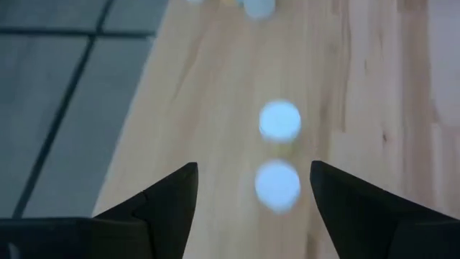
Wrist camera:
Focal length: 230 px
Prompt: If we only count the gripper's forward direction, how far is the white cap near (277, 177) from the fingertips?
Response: 23mm.

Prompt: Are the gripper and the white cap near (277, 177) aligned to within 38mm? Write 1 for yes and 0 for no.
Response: 1

